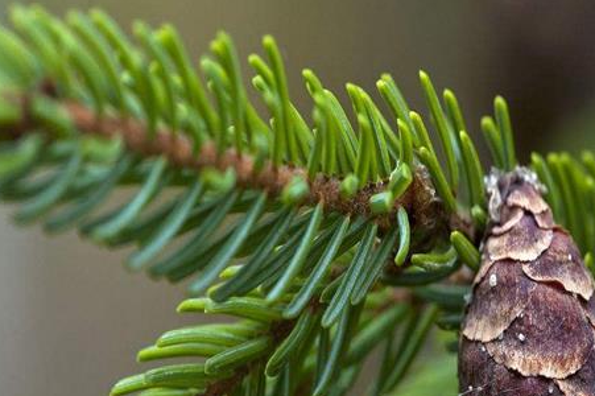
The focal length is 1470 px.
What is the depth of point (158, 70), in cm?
12.6
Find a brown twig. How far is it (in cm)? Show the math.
Location: (251, 168)
Opposite edges: (21, 108), (472, 227)
Apparent span = √((472 − 21)² + (227 − 108)²) = 466 px
Real span ≈ 4.2 cm
Distance from the camera = focal length × real span ÷ apparent span = 1470 × 4.2 ÷ 466 = 13.2 cm
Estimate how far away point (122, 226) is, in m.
0.12
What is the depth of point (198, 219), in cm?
13.3
